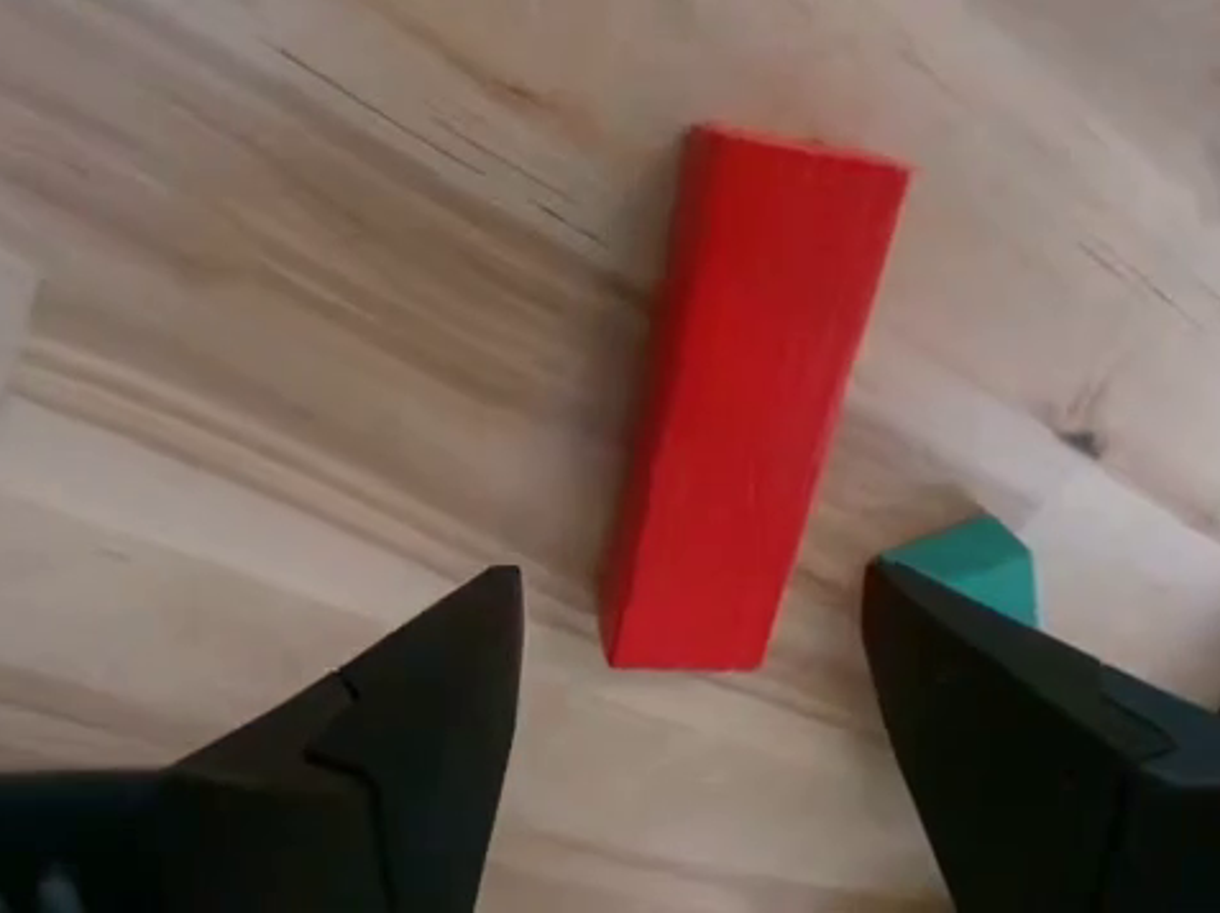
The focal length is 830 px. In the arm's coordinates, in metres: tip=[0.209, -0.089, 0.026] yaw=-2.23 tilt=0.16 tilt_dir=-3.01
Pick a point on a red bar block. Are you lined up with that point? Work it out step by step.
Red bar block: at (758, 466)
Going straight down, the gripper lands at: (668, 499)
Offset right in the image ≈ 0.014 m
Offset up in the image ≈ 0.005 m
Image right, in the arm's axes = (cos(yaw), sin(yaw)) = (cos(-2.23), sin(-2.23)) = (-0.612, -0.790)
Image up, in the arm's axes = (-sin(yaw), cos(yaw)) = (0.790, -0.612)
Move = offset right × image right + offset up × image up = 0.014 × (-0.612, -0.790) + 0.005 × (0.790, -0.612) = (-0.005, -0.014) m
New position = tip + move = (0.209, -0.089) + (-0.005, -0.014) = (0.204, -0.103) m
Length of the move = √((-0.005)² + (-0.014)²) = 0.015 m
Lined up (within 0.02 m)? 0.015 < 0.02, so yes
